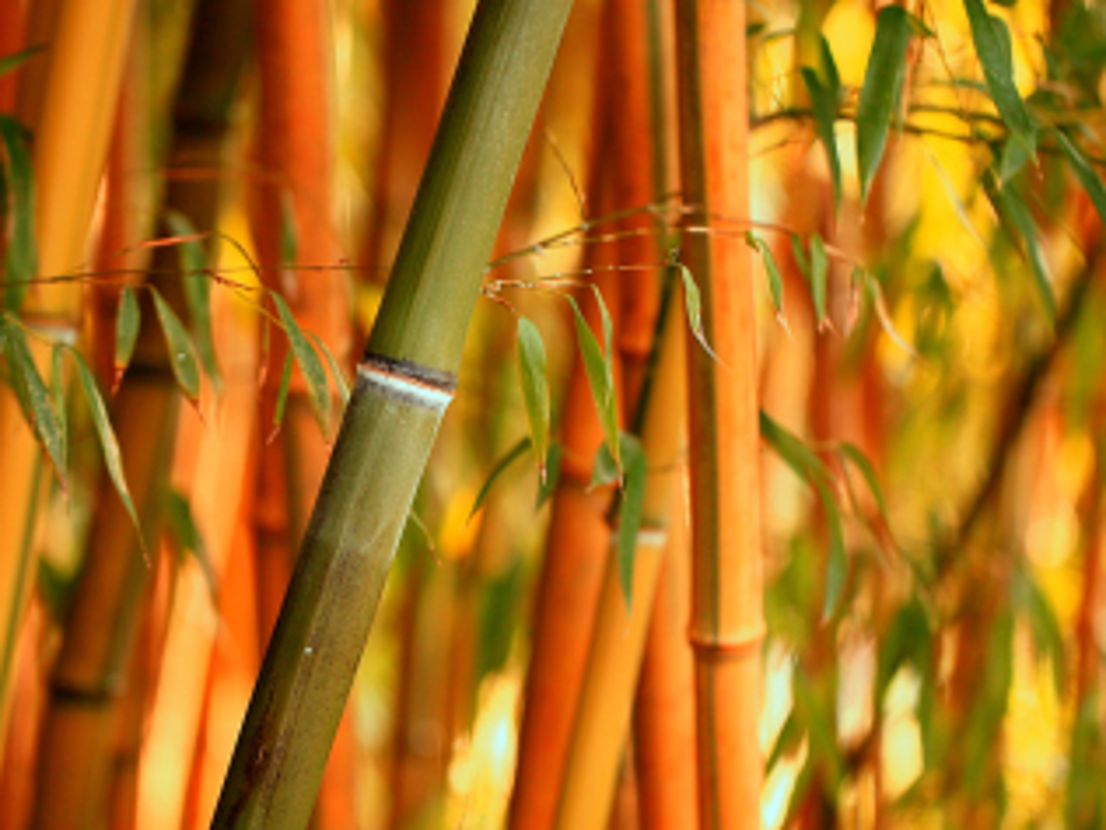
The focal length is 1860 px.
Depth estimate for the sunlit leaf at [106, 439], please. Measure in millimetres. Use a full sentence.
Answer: The sunlit leaf at [106, 439] lies at roughly 770 mm from the camera.
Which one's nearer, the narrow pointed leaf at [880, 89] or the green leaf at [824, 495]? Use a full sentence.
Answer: Comparing the narrow pointed leaf at [880, 89] with the green leaf at [824, 495], the nearer to the camera is the narrow pointed leaf.
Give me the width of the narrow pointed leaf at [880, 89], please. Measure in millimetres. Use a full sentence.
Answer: The narrow pointed leaf at [880, 89] has a width of 18 mm.
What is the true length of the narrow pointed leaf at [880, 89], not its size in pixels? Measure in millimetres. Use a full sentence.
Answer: The real-world length of the narrow pointed leaf at [880, 89] comes to approximately 89 mm.
